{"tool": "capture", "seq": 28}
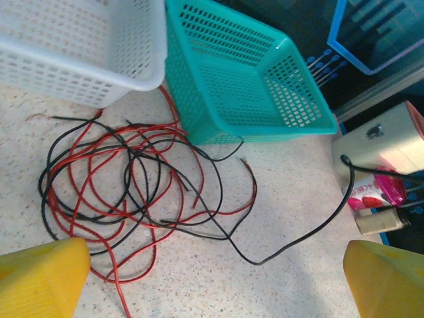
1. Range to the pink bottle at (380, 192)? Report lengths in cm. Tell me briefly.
From the viewpoint of this photo, the pink bottle at (380, 192) is 57.7cm away.
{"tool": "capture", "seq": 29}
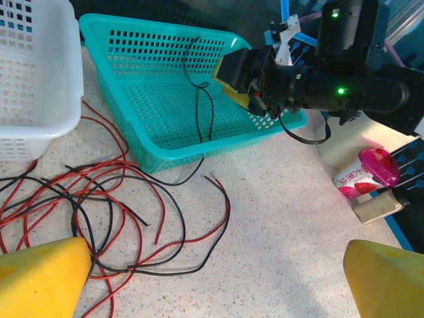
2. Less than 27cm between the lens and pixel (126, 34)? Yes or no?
no
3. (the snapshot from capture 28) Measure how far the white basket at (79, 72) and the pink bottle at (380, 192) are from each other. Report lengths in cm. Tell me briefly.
The distance separating the white basket at (79, 72) and the pink bottle at (380, 192) is roughly 62.6cm.
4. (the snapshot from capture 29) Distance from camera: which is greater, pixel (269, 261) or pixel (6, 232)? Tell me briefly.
Comparing pixel (269, 261) with pixel (6, 232), the object at greater depth is pixel (269, 261).
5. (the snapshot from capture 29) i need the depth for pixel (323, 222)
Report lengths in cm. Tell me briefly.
The range from the camera to pixel (323, 222) is 51.4cm.
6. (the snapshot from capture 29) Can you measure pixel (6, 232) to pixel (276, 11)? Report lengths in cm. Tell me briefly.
The estimated distance from pixel (276, 11) to pixel (6, 232) is 61.4cm.
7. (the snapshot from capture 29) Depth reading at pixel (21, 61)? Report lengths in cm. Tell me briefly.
The camera is separated from pixel (21, 61) by 38.9cm.
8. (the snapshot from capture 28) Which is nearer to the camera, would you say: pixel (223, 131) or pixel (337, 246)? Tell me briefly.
Of pixel (223, 131) and pixel (337, 246), the lower depth value goes to pixel (223, 131).
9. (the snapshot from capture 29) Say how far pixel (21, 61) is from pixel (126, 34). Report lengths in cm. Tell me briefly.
Measured in 3D, the distance from pixel (21, 61) to pixel (126, 34) is 16.3cm.
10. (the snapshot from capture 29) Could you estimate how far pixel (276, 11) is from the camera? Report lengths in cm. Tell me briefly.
The camera is separated from pixel (276, 11) by 56.4cm.
